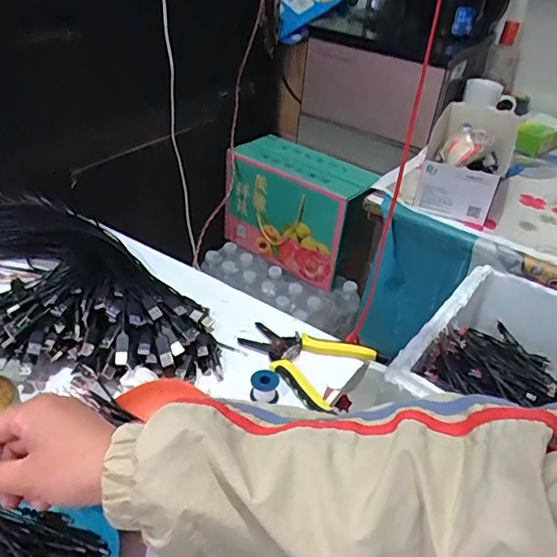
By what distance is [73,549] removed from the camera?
16.05 inches

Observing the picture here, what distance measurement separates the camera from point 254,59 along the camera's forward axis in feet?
3.77

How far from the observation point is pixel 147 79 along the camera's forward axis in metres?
0.94

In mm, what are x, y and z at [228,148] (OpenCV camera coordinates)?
(-111, -289, 1192)

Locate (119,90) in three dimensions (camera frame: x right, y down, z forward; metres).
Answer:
(-0.284, -0.336, 0.960)

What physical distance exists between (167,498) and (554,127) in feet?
3.88

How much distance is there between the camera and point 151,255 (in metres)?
0.77

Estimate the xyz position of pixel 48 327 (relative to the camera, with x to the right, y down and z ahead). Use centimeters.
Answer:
(-24.3, 5.2, 56.9)

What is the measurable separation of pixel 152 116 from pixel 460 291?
0.62 metres

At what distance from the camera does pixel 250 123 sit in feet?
3.95

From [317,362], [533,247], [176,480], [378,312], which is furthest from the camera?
[378,312]

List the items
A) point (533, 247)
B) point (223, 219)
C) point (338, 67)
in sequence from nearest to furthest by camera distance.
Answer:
point (533, 247)
point (338, 67)
point (223, 219)

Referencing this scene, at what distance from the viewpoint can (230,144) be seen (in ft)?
3.90

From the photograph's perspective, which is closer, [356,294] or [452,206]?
[452,206]

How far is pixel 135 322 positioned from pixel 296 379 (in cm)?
18.3

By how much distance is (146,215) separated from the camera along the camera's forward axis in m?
1.09

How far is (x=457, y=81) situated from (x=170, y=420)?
0.97 m

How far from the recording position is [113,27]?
2.945 feet

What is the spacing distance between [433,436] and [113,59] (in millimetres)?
847

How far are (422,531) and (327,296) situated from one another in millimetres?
883

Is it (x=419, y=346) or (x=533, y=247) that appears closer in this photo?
(x=419, y=346)

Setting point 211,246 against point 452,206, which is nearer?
point 452,206

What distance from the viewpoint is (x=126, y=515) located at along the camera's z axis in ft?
1.10
